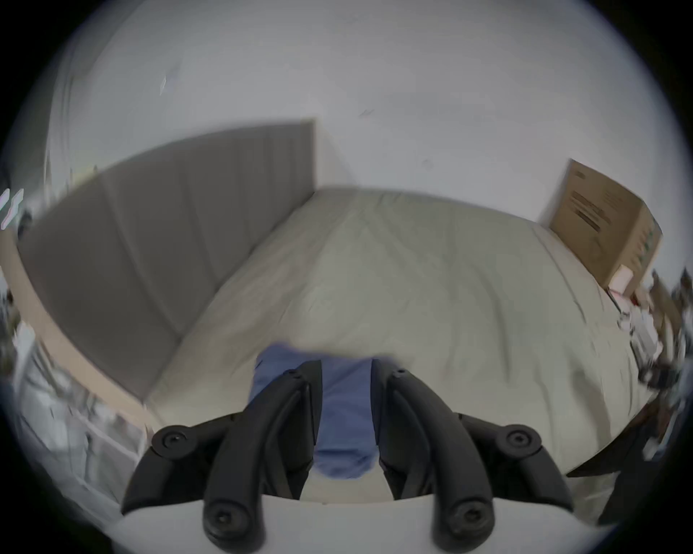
**How far is point (490,215) from where the picture was taken? Answer in centimetres. Tell me briefly.**
Relative to the camera, point (490,215) sits at a depth of 82cm.

**What is the direct line distance between point (484,269) and point (296,438)? Answer in centimetres. Tell me briefly.**
A string stretched from point (484,269) to point (296,438) would measure 59cm.

**point (473,189) or point (417,387) nearer to camera
Tell me briefly.**
Between point (473,189) and point (417,387), the one more in the foreground is point (417,387).

**Of point (484,269) and point (501,420), which has the smaller depth? Tell me briefly.**
The nearer to the camera, of point (484,269) and point (501,420), is point (501,420).

**Need depth of point (296,438) from the camera. Answer in centimetres. Tell me briefly.**
The distance between the lens and point (296,438) is 7cm.

**In the actual world, point (473,189) is how far from point (417,387)? Answer in centimetres. Tell me briefly.**
Measured point to point, point (473,189) and point (417,387) are 118cm apart.

